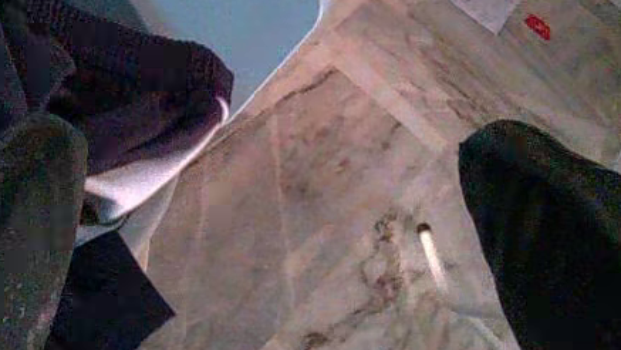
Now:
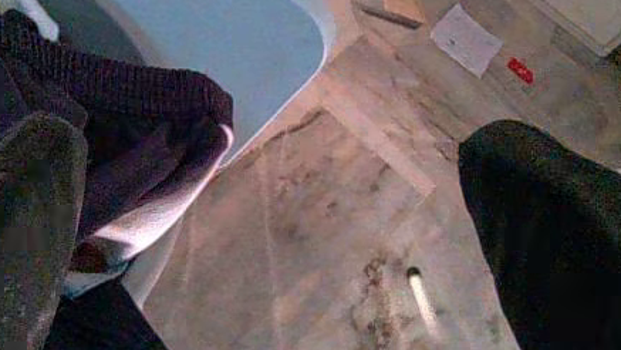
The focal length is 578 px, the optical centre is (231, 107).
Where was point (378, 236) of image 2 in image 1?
[390, 193]
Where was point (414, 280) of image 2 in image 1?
[424, 236]
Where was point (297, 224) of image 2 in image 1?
[308, 182]
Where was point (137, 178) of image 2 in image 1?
[130, 132]
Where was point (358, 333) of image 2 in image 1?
[368, 287]
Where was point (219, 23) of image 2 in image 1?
out of view
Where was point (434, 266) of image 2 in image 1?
[444, 222]
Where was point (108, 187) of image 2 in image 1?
[102, 141]
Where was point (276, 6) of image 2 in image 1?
out of view
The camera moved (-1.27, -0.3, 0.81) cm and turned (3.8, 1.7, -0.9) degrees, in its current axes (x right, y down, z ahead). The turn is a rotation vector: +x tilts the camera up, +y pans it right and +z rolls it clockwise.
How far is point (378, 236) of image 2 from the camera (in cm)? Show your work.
In image 1: (390, 193)
Lens distortion: small
With the camera's turn undone = (390, 193) rotated by (-3.8, -1.7, 0.9) degrees = (372, 234)
Shift in x = 372 - 378 = -6 px, too small to triangulate
Depth ~ 115.9 cm
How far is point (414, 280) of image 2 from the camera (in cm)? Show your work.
In image 1: (424, 236)
Lens distortion: small
With the camera's turn undone = (424, 236) rotated by (-3.8, -1.7, 0.9) degrees = (406, 278)
Shift in x = 406 - 414 = -8 px, too small to triangulate
Depth ~ 111.1 cm
